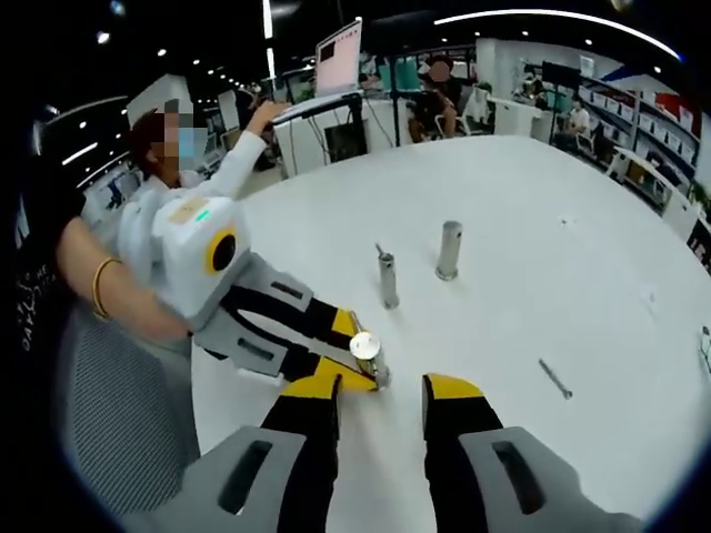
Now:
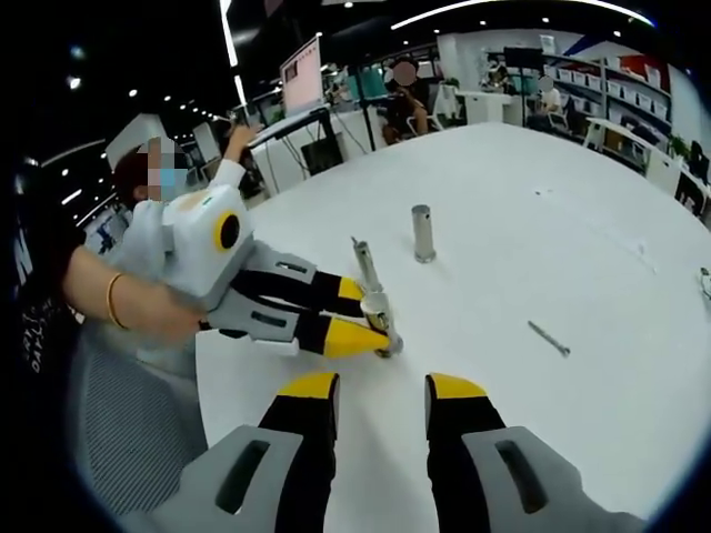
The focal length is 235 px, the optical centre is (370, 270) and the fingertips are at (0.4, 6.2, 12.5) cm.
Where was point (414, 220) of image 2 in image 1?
[444, 236]
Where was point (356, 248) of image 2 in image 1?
[380, 259]
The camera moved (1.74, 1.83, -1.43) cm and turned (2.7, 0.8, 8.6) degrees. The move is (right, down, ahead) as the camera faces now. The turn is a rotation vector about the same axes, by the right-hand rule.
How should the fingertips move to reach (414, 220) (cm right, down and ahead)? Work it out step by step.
Match in image 1: (444, 236)
Lens distortion: small
Corrected for the turn = (444, 236) rotated by (-2.7, -0.8, -8.6) degrees = (435, 237)
Shift in x = 435 - 414 = 21 px
Pixels from centre = 435 - 370 = 65 px
Depth = (focal length · move right - pixels from centre · move ahead) / shift = (235 · 1.74 - 65 · (-1.43)) / 21 = (408.9 - (-92.95)) / 21 = 501.85 / 21 = 23.9 cm
Right of the camera ≈ 4.6 cm
Down from the camera ≈ -5.2 cm
Offset = (right, down, depth) - fingertips = (4.6, -5.2, 23.9) - (0.4, 6.2, 12.5) = (4.2, -11.4, 11.4) cm
Between the fingers? no
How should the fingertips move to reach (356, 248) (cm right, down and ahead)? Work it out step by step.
Match in image 1: (380, 259)
Lens distortion: small
Corrected for the turn = (380, 259) rotated by (-2.7, -0.8, -8.6) degrees = (376, 269)
Shift in y = 269 - 248 = 21 px
Pixels from centre = 269 - 270 = -1 px
Depth = (focal length · move down - pixels from centre · move ahead) / shift = (235 · 1.83 - (-1) · (-1.43)) / 21 = (430.05 - 1.43) / 21 = 428.62 / 21 = 20.4 cm
Right of the camera = (x - centre x) · depth / focal length = (356 - 370) · 20.4 / 235 = -1.2 cm
Down from the camera = (y - centre y) · depth / focal length = (248 - 270) · 20.4 / 235 = -1.9 cm
Offset = (right, down, depth) - fingertips = (-1.2, -1.9, 20.4) - (0.4, 6.2, 12.5) = (-1.6, -8.1, 7.9) cm
Between the fingers? no
